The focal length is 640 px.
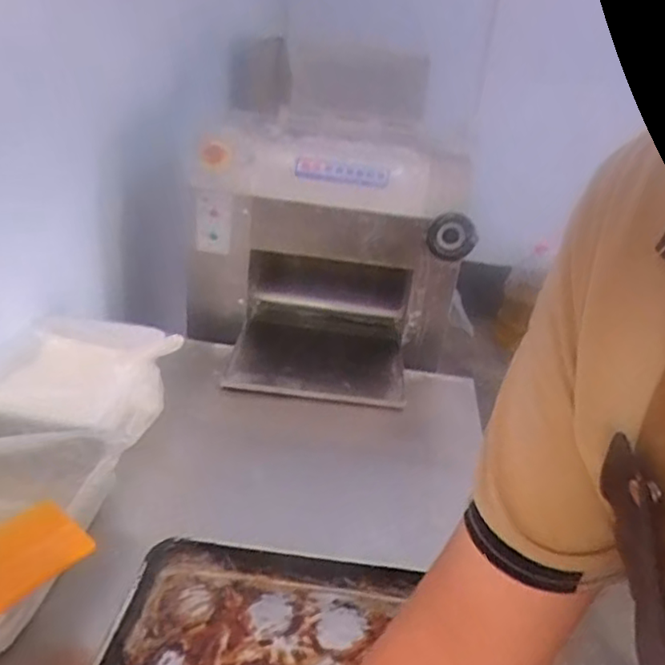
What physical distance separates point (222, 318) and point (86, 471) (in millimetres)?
639

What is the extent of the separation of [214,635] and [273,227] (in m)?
0.830

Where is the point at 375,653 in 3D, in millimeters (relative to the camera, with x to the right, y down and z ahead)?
(26, 197, 393)

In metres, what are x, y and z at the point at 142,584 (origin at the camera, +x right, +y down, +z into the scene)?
(-0.220, 0.292, 0.742)

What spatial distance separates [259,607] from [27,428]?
40.2cm

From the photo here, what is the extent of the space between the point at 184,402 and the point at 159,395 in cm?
9.5

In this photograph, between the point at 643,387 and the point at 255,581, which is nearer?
the point at 643,387

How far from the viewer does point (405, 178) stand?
1.333m

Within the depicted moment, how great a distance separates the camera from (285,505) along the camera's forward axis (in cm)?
116.9

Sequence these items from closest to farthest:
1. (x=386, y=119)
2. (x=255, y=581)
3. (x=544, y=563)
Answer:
(x=544, y=563)
(x=255, y=581)
(x=386, y=119)

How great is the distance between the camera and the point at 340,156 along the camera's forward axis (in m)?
1.324

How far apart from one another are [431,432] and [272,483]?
33.1cm

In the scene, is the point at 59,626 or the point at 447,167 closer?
the point at 59,626

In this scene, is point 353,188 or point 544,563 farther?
point 353,188

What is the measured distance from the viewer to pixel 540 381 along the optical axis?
337 millimetres

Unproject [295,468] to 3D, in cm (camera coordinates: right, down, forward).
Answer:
(-6.9, 25.2, 118.8)

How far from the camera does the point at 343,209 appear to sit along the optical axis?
132.8 centimetres

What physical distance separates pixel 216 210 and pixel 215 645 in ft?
2.774

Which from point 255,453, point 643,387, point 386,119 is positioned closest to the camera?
point 643,387

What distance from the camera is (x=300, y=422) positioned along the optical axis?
1206 millimetres

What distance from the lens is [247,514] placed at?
114.4 cm

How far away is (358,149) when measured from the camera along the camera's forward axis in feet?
4.444

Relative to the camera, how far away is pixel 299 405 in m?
1.209
